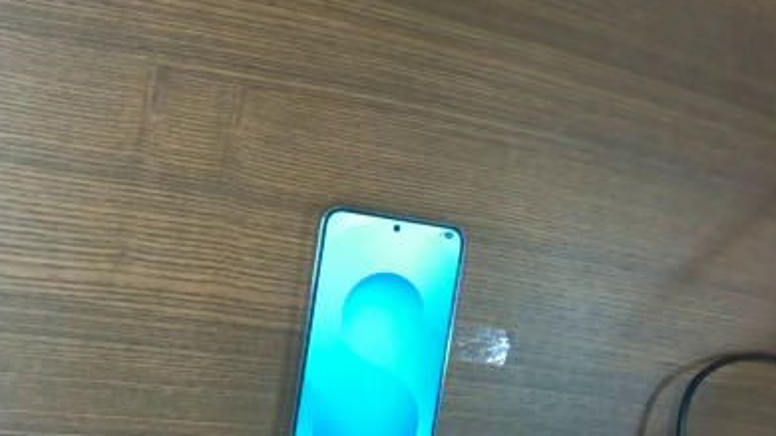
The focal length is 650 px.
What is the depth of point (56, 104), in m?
0.262
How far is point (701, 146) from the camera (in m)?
0.348
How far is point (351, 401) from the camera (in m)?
0.294
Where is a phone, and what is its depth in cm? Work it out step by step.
Position in the image: (387, 255)
Opposite edges: (301, 365), (443, 386)
Apparent size = √((443 - 301)² + (386 - 365)²) = 144 px
Physical size ≈ 6.9 cm
Depth = focal length × physical size / apparent size = 650 × 6.9 / 144 = 31.1 cm
